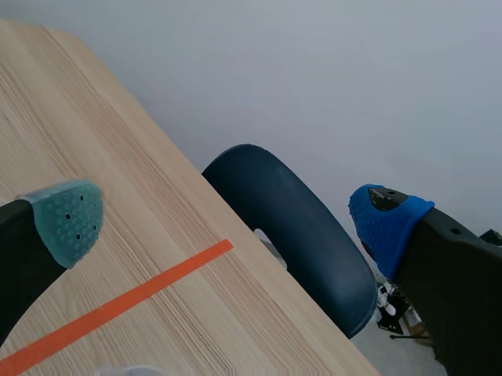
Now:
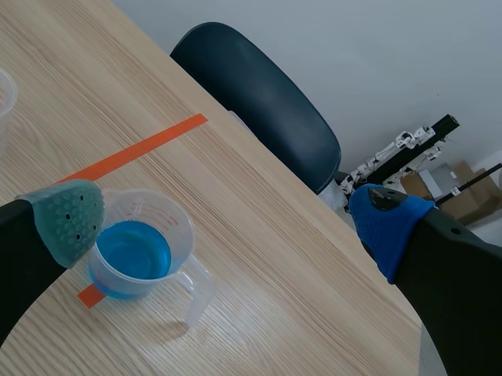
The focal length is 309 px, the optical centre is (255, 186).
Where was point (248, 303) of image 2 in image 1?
out of view
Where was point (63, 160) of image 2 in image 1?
[70, 301]
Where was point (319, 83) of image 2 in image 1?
[351, 190]
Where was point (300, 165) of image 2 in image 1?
[331, 300]
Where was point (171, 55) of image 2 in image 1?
[203, 173]
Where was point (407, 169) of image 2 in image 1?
hidden
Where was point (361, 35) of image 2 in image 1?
[393, 148]
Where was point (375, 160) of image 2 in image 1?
hidden
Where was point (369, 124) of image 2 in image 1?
hidden
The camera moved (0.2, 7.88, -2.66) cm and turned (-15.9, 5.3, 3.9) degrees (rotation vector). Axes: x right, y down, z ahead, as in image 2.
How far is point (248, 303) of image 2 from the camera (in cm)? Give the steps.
In image 1: out of view, so can't triangulate
Depth ≈ 39.3 cm
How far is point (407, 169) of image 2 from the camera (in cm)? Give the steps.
In image 1: hidden, so can't triangulate
Depth ≈ 185.6 cm
